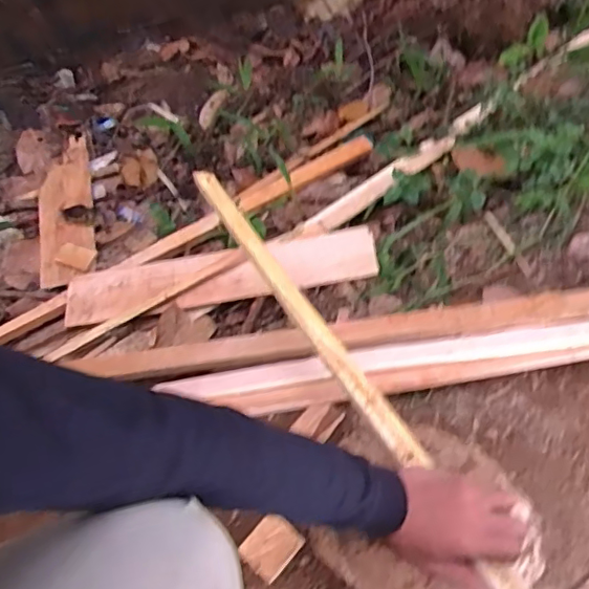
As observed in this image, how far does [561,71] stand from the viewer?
41.29 inches

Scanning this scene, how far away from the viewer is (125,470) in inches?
13.95

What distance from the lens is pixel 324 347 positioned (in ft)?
2.235

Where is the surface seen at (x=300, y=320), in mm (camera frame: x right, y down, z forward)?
(7, 30, 705)

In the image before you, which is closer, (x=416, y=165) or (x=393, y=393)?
(x=393, y=393)

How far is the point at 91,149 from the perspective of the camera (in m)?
1.289

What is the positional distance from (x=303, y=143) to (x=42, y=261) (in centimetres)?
60.9

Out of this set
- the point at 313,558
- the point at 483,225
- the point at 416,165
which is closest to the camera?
the point at 313,558

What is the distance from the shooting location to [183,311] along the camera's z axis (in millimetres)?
1036

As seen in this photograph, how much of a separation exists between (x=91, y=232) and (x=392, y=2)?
3.313ft

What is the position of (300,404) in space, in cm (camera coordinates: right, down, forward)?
(0.8, 15.4, 83.7)

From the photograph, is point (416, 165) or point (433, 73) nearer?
point (416, 165)

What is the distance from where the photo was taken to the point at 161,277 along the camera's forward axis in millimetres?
1071

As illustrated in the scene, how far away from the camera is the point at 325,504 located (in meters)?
0.498

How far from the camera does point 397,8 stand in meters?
1.571

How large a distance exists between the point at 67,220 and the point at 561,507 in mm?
996

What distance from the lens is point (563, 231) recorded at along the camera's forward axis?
3.060 ft

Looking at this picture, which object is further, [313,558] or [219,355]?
[219,355]

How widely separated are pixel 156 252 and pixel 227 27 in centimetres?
101.7

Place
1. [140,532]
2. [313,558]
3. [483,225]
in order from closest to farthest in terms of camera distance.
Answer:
[140,532]
[313,558]
[483,225]

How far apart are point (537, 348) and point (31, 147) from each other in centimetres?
107.1

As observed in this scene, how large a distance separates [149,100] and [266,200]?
1.505 ft

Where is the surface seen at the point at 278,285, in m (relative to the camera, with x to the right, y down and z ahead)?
(-0.020, -0.011, 0.731)
